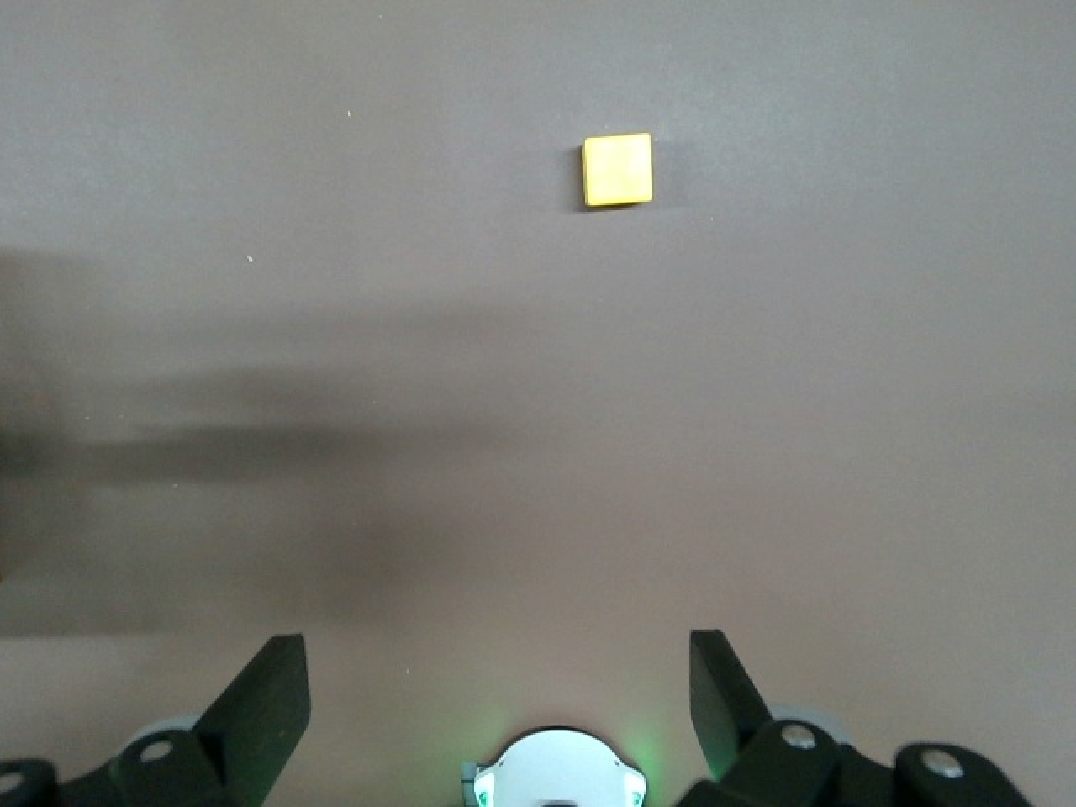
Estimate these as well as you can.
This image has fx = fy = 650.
Input: I'm curious how wide the block is.
Output: about 0.052 m
